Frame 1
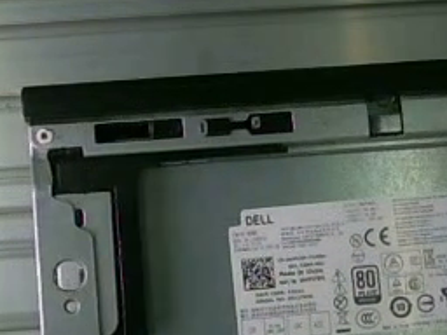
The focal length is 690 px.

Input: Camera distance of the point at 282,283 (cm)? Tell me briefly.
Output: It's about 22.2 cm away.
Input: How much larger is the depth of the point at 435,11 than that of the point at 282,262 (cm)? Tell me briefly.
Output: Depth difference is 19.5 cm.
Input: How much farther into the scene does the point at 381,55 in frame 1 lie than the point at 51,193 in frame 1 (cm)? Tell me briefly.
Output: Around 21.2 cm, I think.
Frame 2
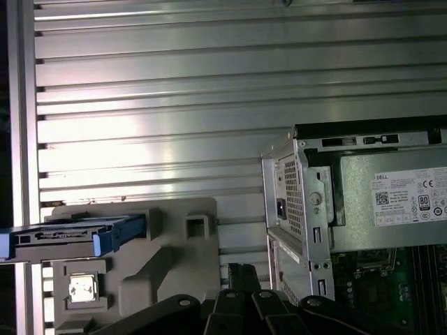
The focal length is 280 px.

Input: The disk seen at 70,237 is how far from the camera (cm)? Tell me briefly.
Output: About 21.5 cm.
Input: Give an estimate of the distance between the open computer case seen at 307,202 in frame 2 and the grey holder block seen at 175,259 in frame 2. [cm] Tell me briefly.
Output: ~22.4 cm
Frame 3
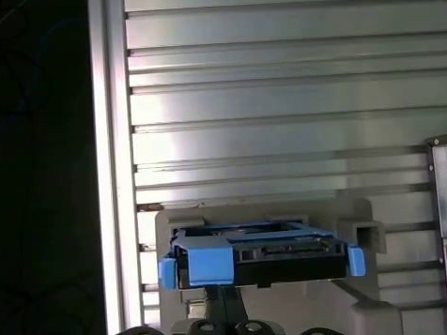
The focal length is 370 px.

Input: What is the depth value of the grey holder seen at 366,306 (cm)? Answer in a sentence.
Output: The camera is 24.2 cm from the grey holder seen at 366,306.
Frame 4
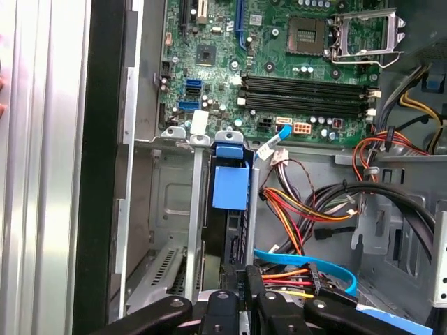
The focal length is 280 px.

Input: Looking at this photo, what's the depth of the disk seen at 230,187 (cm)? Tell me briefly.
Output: 17.1 cm.
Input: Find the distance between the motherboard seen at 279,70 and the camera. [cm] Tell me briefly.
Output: 30.9 cm, roughly.
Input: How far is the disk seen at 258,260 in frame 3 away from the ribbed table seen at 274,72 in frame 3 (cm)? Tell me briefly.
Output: About 22.7 cm.
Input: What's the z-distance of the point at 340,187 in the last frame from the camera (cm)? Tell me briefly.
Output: Its depth is about 27.7 cm.
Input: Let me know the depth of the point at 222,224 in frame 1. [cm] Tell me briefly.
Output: Approximately 22.0 cm.
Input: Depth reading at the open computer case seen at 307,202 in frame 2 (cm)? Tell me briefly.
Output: 20.2 cm.
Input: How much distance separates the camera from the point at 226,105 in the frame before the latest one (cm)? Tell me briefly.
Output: The depth is 38.0 cm.
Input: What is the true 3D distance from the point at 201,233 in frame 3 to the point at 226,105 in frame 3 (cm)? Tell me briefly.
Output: Straight line: 13.8 cm.
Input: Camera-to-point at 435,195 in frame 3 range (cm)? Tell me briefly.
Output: The point at 435,195 in frame 3 sits about 38.9 cm away.
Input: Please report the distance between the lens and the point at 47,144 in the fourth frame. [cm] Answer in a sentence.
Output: The point at 47,144 in the fourth frame sits about 32.6 cm away.
